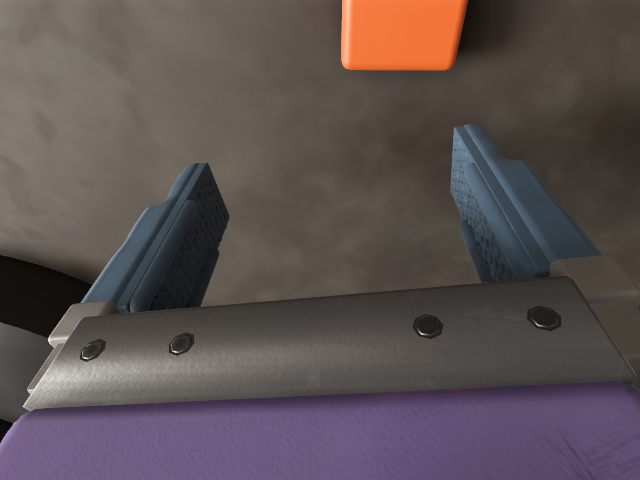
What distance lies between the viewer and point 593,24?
159 millimetres

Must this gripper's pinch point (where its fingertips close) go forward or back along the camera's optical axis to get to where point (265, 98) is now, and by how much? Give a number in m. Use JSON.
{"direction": "forward", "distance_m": 0.034}

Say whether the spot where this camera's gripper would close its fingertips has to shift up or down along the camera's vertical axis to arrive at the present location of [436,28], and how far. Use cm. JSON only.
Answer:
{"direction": "up", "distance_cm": 5.3}

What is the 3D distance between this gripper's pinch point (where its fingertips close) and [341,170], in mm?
60

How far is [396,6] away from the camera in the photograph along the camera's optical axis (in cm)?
13.5

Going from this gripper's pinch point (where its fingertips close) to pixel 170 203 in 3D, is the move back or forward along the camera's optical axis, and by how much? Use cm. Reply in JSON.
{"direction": "back", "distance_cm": 2.5}

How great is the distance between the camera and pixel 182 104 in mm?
188

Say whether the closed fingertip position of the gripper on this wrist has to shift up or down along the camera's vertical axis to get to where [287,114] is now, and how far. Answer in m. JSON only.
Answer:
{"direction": "up", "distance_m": 0.038}

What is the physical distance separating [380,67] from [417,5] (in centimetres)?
2.4

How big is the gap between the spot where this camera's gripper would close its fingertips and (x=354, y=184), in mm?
65

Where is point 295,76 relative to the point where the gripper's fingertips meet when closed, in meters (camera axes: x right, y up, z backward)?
(-0.016, 0.052, -0.026)

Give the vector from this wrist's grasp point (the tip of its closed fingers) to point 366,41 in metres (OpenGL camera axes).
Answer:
(0.014, 0.051, 0.008)

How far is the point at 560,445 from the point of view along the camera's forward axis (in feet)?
0.145

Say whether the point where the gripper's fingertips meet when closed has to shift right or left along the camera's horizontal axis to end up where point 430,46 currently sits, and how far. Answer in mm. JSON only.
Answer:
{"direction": "right", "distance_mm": 38}

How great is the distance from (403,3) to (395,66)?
0.071ft

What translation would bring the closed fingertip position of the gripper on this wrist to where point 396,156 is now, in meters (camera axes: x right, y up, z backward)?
(0.037, 0.019, -0.051)

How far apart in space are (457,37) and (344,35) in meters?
0.043

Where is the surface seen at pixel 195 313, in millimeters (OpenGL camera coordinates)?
(-24, -14, -72)

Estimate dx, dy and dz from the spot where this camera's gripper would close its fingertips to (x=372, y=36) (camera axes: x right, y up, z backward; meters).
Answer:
(0.016, 0.052, 0.009)

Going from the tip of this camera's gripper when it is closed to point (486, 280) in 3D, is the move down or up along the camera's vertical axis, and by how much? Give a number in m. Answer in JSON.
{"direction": "down", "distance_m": 0.038}
